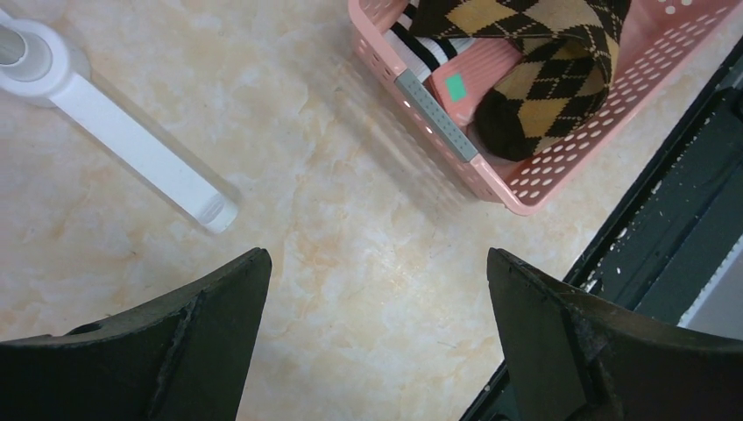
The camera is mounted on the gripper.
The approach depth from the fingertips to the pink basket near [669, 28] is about 30 cm.
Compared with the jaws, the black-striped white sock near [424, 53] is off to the right.
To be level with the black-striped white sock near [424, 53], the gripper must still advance 21 cm.
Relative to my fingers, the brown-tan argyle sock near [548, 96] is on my right.
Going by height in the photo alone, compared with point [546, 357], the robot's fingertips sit higher.
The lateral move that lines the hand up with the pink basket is 29 cm to the right.
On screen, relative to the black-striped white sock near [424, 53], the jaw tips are lower.
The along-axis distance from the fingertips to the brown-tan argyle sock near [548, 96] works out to 19 cm.
